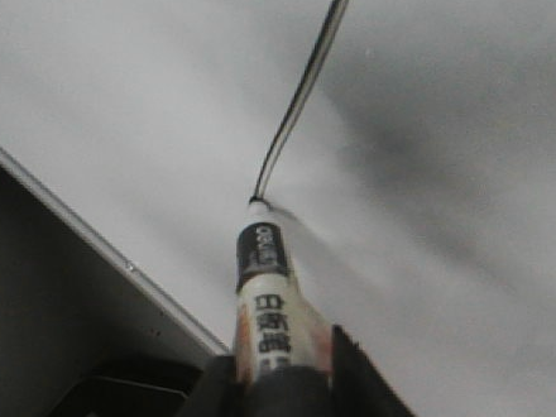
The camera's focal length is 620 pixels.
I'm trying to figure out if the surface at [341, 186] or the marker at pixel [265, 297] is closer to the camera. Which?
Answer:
the marker at pixel [265, 297]
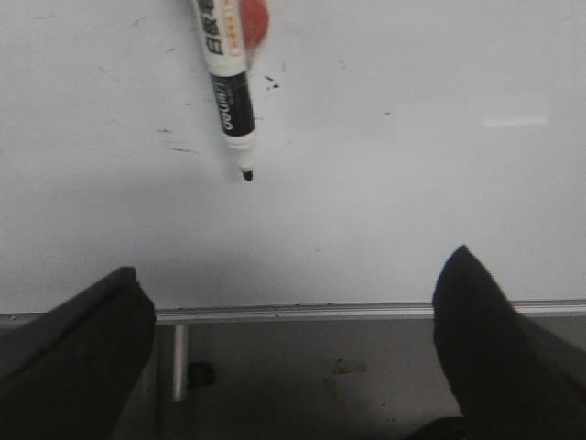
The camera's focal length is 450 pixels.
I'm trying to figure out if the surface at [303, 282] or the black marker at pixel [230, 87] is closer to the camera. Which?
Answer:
the black marker at pixel [230, 87]
